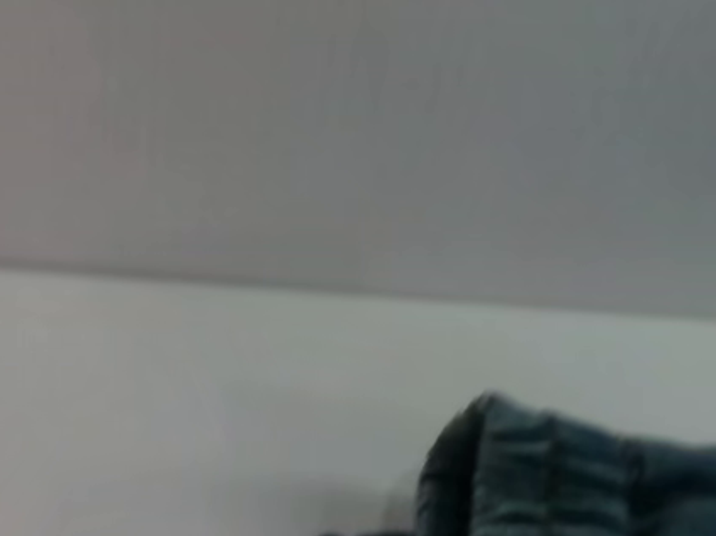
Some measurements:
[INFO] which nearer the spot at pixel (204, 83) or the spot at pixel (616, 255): The spot at pixel (204, 83).
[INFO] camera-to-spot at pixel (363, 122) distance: 33.1 centimeters.
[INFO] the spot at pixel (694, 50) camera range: 32.4 centimeters.
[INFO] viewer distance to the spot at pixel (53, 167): 33.2 centimeters.
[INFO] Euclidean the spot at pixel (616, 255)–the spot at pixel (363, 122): 10.9 centimeters.
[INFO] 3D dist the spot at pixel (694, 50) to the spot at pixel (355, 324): 13.8 centimeters.
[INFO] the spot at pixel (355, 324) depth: 36.4 centimeters.
